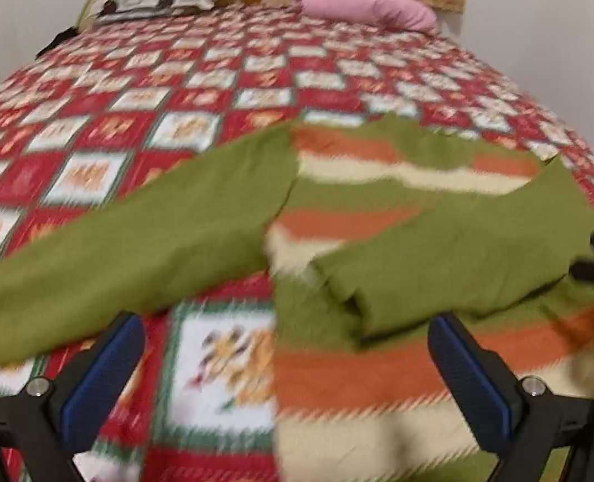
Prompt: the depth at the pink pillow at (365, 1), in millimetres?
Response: 992 mm.

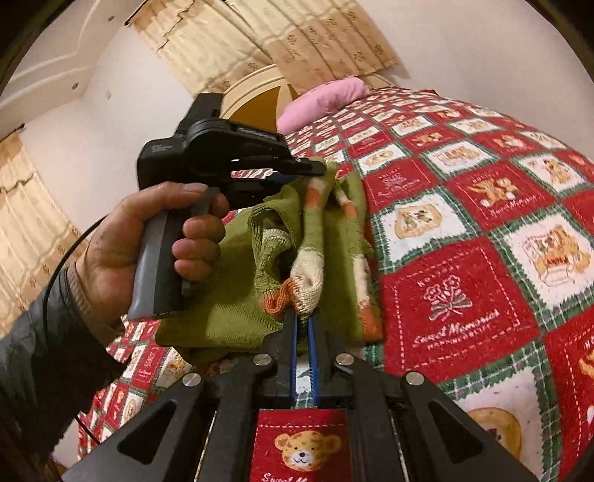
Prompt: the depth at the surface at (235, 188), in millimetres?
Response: 221 mm.

